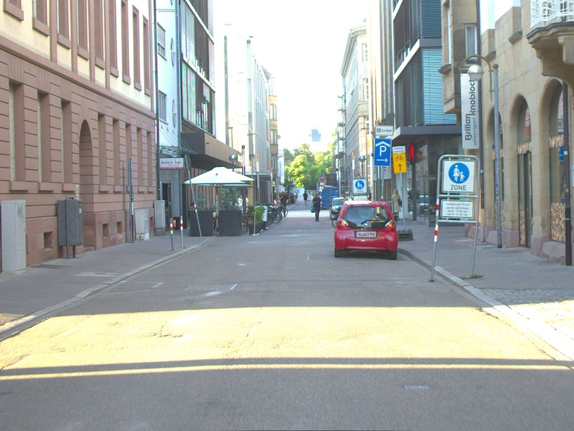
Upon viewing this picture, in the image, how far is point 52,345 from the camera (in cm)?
1385

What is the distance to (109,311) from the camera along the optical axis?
17724 millimetres

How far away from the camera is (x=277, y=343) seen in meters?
13.2

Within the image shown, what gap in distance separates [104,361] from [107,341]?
5.44 ft

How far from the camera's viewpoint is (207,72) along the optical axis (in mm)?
66254

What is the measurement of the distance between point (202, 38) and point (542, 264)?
41664 millimetres

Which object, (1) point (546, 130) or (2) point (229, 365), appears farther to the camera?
(1) point (546, 130)

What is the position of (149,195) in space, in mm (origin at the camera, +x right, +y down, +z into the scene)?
(-5008, -716, 44951)

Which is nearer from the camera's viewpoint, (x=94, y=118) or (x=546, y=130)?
(x=546, y=130)

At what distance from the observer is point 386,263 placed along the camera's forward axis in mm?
28647

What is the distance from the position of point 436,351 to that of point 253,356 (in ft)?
6.27

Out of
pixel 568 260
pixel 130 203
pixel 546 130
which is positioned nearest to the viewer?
pixel 568 260

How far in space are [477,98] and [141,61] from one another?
13.9m

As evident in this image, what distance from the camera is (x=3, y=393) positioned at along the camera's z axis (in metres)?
10.4

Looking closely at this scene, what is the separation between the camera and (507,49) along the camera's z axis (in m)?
33.7

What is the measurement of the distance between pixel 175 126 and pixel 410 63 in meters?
16.6

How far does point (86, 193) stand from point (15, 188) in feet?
25.1

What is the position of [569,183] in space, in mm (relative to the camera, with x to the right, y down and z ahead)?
(6082, -687, 26408)

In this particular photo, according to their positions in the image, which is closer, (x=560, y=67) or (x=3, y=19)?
(x=560, y=67)

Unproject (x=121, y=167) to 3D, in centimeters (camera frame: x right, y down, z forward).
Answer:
(-523, -151, 3895)

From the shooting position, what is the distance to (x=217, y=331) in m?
14.5

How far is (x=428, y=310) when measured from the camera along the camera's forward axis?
55.3 feet

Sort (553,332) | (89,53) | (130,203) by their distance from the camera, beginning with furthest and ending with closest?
(130,203)
(89,53)
(553,332)
